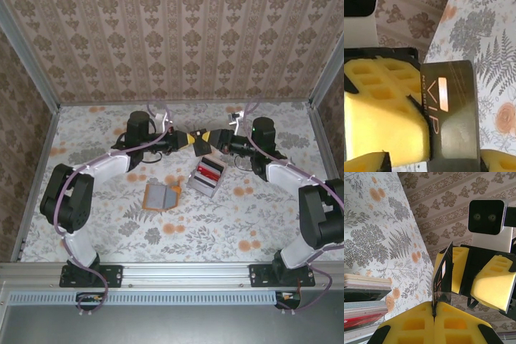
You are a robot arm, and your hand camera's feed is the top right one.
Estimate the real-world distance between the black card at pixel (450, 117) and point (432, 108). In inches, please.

0.3 inches.

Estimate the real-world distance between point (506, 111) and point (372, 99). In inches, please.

12.6 inches.

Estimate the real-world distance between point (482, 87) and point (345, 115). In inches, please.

14.8 inches.

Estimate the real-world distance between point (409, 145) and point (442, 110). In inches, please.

1.0 inches.

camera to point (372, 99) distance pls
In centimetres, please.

13.1 centimetres.

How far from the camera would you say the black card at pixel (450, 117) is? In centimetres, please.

9.6 centimetres.

